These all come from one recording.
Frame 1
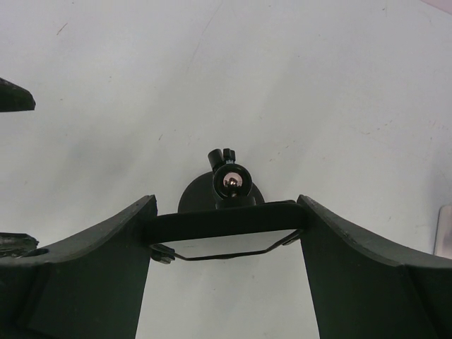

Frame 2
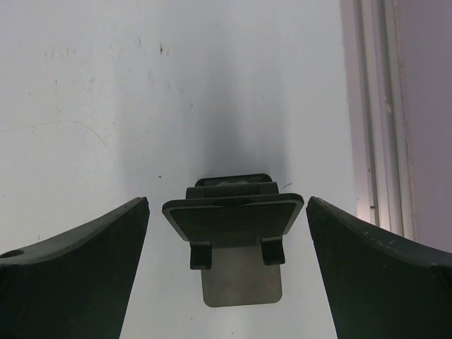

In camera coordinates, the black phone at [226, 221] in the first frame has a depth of 13 centimetres.
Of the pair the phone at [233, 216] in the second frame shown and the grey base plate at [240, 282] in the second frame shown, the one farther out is the grey base plate.
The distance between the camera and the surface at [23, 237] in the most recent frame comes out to 26 centimetres.
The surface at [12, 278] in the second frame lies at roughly 6 centimetres from the camera.
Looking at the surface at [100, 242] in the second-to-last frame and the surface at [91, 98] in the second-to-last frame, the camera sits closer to the surface at [100, 242] in the second-to-last frame.
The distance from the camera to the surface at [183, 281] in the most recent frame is 25 centimetres.
